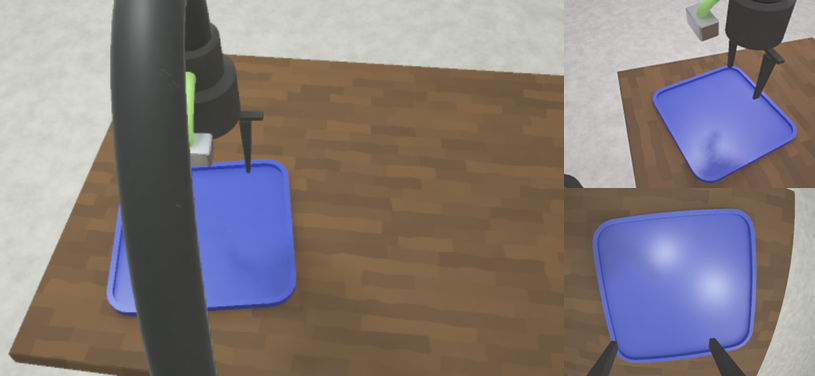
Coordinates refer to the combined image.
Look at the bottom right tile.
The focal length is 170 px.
Query: Of pixel (578,308) and pixel (811,209), which has the smaller depth?
A. pixel (811,209) B. pixel (578,308)
Result: B. pixel (578,308)
Query: Along the viewing direction, how far away is the tray at (677,282)?
A. 153 mm B. 89 mm C. 261 mm
Result: C. 261 mm
Query: how about pixel (666,324), is it farther than 200 mm from the camera
A. Yes B. No
Result: A. Yes
Query: In this picture, how far from the camera is pixel (592,238)?
A. 320 mm B. 225 mm
Result: B. 225 mm
Query: Guess how far pixel (764,345) is from the lens.
A. 95 mm B. 329 mm C. 51 mm D. 177 mm
Result: B. 329 mm
Query: Depth of pixel (748,301) from the viewer?
A. 291 mm B. 510 mm C. 95 mm D. 166 mm
Result: A. 291 mm
Query: Compute the depth of pixel (655,292) in camera coordinates.
A. 259 mm B. 136 mm
Result: A. 259 mm
